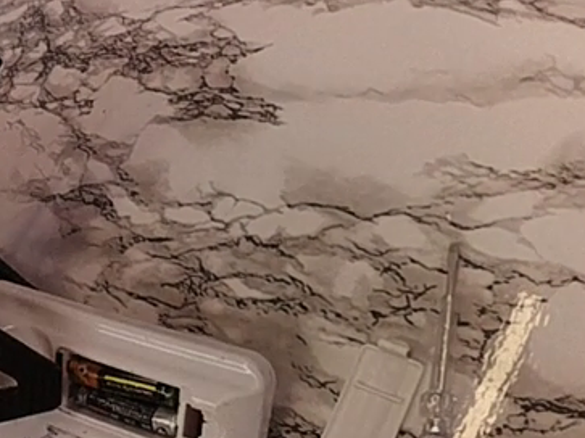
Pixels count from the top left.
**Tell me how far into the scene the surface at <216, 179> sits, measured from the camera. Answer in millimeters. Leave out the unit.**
253

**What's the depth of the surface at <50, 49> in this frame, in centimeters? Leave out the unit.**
35.7

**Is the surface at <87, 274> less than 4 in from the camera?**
no

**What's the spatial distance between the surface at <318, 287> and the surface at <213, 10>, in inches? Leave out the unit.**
7.8

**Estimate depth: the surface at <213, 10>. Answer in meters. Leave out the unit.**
0.321

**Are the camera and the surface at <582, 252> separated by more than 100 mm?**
yes

